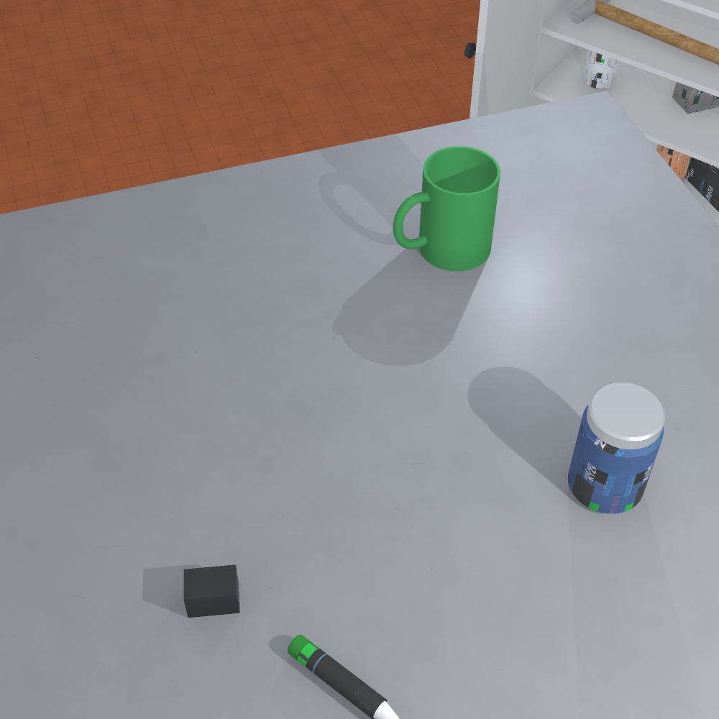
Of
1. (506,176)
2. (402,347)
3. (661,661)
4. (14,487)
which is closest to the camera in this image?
(661,661)

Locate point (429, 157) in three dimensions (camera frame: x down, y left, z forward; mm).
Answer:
(-201, -70, 1085)

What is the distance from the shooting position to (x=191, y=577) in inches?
33.57

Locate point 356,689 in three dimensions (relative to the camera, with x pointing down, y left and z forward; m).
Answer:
(0.244, 0.002, 0.804)

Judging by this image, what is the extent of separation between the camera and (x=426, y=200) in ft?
3.513

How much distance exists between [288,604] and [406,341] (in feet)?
0.989

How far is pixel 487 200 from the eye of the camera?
1.063m

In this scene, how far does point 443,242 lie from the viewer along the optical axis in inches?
43.21

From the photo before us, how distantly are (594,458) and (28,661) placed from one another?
470mm

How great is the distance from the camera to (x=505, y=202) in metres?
1.195

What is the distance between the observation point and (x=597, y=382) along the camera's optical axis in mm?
1024

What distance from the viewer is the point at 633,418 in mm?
860

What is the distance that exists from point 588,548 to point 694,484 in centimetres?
12.1

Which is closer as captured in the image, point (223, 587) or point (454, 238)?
point (223, 587)

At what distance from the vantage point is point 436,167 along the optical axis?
1.103 m

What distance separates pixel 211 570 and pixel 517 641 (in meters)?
0.246

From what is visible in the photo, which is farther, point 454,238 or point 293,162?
point 293,162
